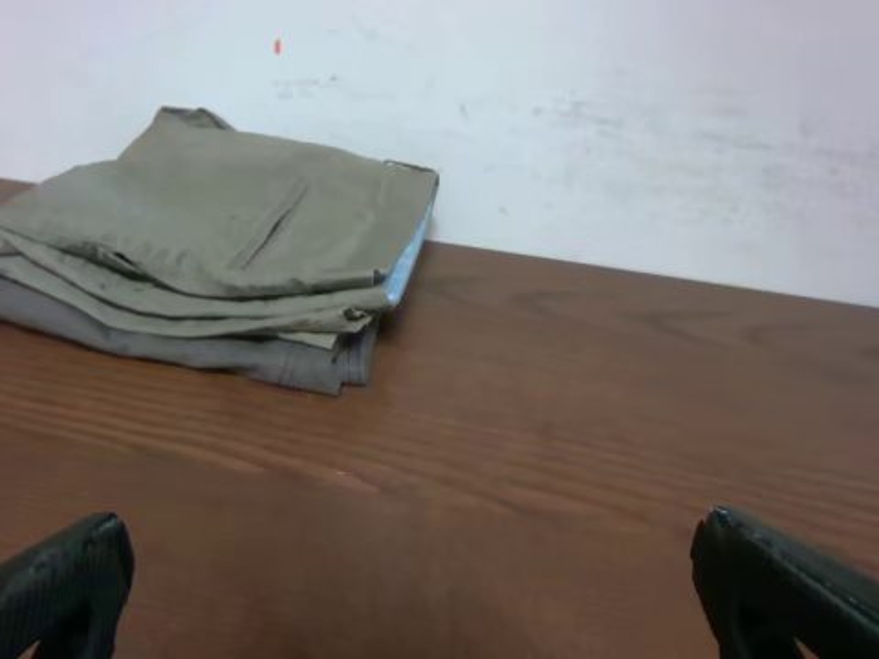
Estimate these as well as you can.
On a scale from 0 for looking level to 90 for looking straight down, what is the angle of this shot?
31°
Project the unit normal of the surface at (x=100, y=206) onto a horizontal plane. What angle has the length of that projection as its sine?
11°
